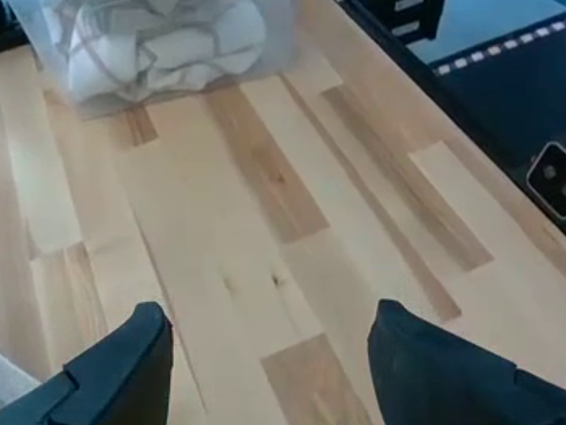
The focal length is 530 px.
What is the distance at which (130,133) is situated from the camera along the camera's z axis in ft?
1.538

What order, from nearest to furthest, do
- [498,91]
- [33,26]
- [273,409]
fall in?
[273,409]
[33,26]
[498,91]

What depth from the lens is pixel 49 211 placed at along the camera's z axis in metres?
0.417

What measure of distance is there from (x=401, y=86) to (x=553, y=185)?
0.541 feet

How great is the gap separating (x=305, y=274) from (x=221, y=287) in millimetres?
61

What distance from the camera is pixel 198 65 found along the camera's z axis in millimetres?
484

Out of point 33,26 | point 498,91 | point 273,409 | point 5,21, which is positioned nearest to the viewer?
point 273,409

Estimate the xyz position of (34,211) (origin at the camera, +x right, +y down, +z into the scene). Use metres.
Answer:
(-0.207, -0.001, 0.417)

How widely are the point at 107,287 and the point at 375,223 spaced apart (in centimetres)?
20.4

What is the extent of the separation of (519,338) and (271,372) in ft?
0.516

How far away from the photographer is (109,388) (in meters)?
0.065

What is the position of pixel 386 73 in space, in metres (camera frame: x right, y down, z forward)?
(0.093, -0.127, 0.503)

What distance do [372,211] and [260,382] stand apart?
0.512 feet

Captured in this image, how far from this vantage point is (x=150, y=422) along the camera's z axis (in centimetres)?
8.0

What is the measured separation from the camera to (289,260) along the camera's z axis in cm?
38.4

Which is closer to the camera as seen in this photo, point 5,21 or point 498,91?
point 5,21

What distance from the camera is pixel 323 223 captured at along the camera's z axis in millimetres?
403

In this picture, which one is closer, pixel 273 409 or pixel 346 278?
pixel 273 409

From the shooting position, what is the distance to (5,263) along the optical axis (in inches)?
15.20

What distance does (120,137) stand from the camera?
0.468m

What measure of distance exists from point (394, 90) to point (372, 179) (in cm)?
10.8

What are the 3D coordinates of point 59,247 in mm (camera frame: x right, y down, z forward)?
(-176, 27, 395)

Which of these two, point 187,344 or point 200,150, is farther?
point 200,150
